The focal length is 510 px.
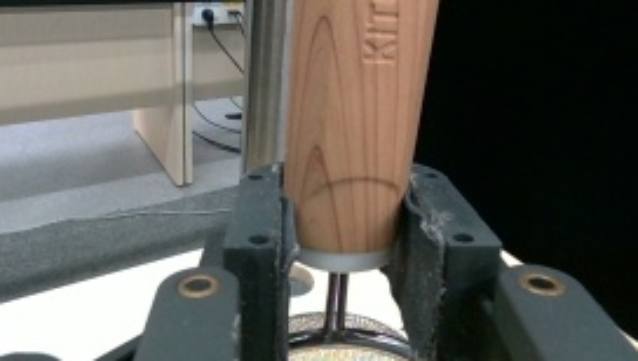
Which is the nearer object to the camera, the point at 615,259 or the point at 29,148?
the point at 615,259

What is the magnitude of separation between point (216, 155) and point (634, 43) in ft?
4.96

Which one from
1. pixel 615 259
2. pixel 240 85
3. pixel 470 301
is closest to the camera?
pixel 470 301

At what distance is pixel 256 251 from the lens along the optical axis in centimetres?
8.0

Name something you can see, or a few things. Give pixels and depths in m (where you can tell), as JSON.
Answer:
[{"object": "handle", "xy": [364, 64], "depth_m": 0.089}, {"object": "pole", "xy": [268, 29]}]

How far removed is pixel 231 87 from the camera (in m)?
1.72

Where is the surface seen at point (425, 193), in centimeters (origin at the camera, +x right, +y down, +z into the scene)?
(2.1, 0.3, 10.4)

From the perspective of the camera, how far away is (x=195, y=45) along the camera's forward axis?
1.58m

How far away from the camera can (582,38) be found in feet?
3.22

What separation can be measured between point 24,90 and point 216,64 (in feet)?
1.88

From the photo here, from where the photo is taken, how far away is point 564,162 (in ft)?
3.46

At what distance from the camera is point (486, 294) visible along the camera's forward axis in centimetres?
8.4

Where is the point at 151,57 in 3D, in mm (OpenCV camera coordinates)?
(-518, -379, 1538)

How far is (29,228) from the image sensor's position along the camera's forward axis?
5.028 feet

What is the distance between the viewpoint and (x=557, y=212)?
1088mm

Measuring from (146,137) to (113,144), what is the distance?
174 millimetres

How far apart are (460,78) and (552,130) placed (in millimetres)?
239

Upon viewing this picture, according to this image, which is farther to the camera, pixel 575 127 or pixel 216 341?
pixel 575 127
